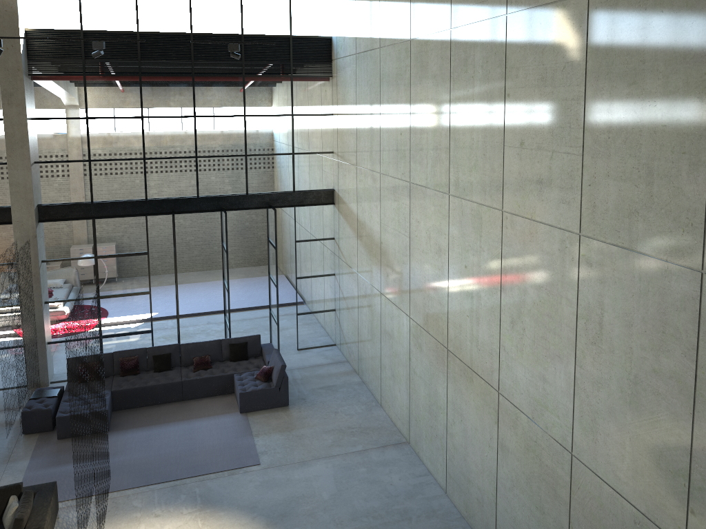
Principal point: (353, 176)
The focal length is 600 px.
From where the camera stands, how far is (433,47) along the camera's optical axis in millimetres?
8820

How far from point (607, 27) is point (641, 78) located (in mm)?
639

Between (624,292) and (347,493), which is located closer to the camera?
(624,292)

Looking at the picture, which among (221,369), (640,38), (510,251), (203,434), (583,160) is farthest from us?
(221,369)

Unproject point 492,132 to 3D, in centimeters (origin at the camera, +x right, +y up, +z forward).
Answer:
(170, 53, 735)

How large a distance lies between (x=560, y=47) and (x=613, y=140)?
1.19 meters

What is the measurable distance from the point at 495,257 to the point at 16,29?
9.85m

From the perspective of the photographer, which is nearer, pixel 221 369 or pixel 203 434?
pixel 203 434

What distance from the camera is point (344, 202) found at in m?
13.5

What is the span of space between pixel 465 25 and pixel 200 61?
7049mm

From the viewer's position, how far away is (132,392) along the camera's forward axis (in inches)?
460

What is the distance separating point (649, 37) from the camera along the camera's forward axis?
4950 millimetres

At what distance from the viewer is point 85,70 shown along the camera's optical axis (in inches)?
487

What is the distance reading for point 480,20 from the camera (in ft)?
24.7

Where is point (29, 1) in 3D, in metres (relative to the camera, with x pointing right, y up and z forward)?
(-6.38, 3.45, 11.95)

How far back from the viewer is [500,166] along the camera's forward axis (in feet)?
23.7

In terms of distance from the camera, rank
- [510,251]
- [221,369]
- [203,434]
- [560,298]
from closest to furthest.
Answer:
[560,298] → [510,251] → [203,434] → [221,369]

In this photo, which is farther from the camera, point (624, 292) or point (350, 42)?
point (350, 42)

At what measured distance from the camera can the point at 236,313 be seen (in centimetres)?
1708

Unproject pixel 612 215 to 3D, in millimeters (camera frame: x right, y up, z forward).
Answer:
(2338, -352, 5450)

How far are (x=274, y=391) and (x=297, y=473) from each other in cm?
220

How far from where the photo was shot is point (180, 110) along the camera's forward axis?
13.0 metres

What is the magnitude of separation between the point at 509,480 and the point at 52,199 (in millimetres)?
10114
